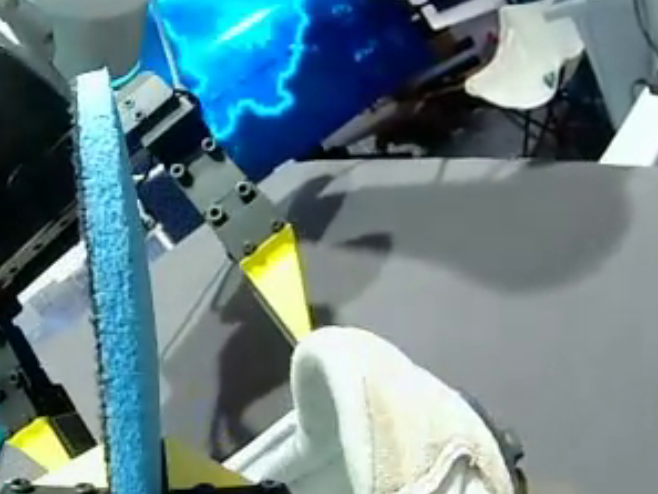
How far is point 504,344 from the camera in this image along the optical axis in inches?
9.31

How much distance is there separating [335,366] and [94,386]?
18.73 inches

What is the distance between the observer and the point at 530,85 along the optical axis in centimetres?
173.0

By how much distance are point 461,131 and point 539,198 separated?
2.715 metres

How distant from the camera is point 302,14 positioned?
7.447ft

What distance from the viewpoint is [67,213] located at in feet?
0.523

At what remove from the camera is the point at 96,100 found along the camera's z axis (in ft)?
0.225

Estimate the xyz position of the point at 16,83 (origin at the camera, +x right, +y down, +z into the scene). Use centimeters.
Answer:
(-9.3, -5.4, 11.7)

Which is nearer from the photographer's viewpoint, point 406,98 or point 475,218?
point 475,218

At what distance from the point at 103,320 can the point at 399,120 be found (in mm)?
3699

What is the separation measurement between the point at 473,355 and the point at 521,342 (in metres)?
0.028

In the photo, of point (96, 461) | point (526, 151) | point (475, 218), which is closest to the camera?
point (96, 461)

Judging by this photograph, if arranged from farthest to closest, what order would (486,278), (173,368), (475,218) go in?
(173,368) → (475,218) → (486,278)

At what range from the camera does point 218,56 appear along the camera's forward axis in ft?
7.006

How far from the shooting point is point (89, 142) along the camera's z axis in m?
0.066

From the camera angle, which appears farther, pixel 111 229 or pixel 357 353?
pixel 357 353

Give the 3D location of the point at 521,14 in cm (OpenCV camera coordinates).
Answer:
(93.3, -98.0, 177.0)

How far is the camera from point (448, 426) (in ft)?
0.308

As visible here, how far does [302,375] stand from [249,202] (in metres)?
0.062

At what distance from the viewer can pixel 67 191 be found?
0.521ft

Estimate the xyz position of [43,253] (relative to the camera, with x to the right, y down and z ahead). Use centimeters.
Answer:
(-11.0, 0.2, 15.8)

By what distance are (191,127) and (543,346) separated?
0.634 ft

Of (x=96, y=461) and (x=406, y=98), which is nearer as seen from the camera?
(x=96, y=461)
